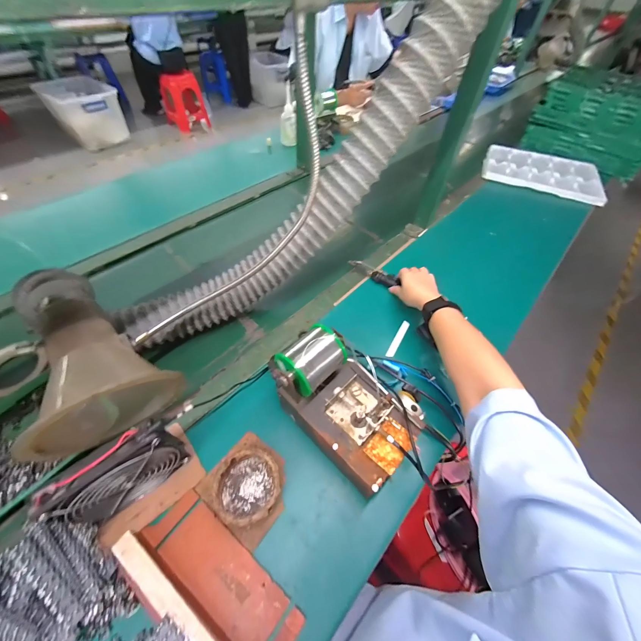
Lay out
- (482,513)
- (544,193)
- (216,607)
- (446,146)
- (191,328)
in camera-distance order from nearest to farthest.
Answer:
1. (482,513)
2. (216,607)
3. (191,328)
4. (446,146)
5. (544,193)

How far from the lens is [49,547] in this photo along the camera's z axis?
1.035ft

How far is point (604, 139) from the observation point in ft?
3.28

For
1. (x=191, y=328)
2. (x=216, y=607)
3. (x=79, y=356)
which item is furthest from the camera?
(x=191, y=328)

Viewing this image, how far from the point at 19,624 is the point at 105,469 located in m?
0.16

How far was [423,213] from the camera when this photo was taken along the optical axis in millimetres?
744

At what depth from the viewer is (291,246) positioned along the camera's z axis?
18.84 inches

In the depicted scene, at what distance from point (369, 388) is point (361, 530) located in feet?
0.59

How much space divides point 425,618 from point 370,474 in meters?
0.12

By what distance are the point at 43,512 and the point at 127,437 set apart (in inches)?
3.35

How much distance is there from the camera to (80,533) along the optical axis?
12.90 inches

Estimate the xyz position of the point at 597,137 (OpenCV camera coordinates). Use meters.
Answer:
(0.997, -0.660, 1.009)

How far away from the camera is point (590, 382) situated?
1.36 m

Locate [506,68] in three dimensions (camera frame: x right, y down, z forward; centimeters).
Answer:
(125.0, -169.2, 188.0)

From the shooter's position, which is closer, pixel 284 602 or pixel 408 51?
pixel 284 602

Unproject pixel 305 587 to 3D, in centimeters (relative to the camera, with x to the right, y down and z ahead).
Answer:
(-1.7, 30.9, 32.5)

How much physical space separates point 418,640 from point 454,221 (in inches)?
33.47

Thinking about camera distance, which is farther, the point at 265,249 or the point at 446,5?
the point at 265,249

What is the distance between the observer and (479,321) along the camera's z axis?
76.7 cm

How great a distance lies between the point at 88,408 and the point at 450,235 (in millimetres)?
877

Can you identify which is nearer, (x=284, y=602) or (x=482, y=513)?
(x=482, y=513)

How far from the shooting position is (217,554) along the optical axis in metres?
0.34

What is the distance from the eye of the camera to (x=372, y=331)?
0.56 meters
